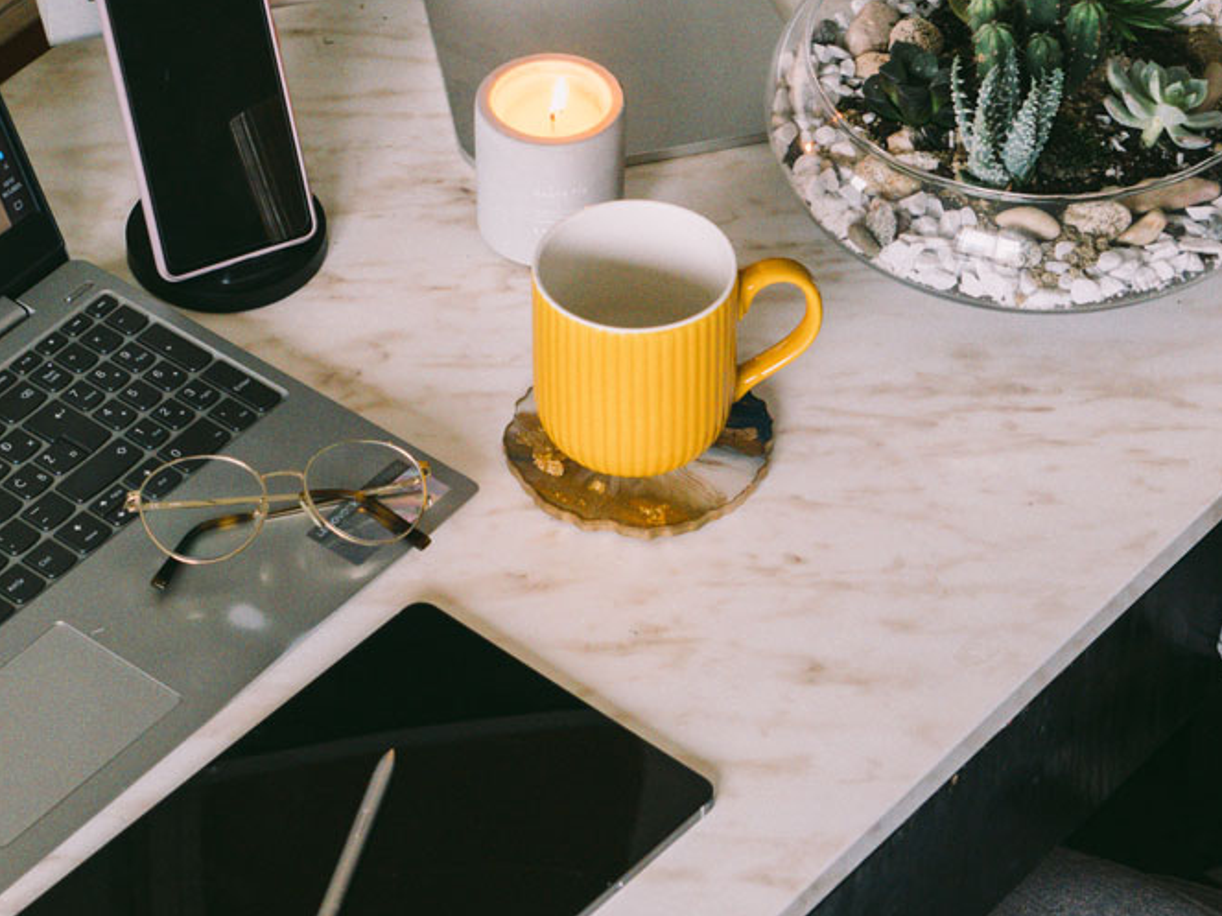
A grasp on the lit candle at (544,148) requires a jaw opening of about 6 centimeters.
Seen from the camera, the eyeglasses at (249,502) lies at a depth of 124 centimeters.
A gripper closing on the yellow ceramic mug at (649,332) needs an opening of about 9 centimeters.
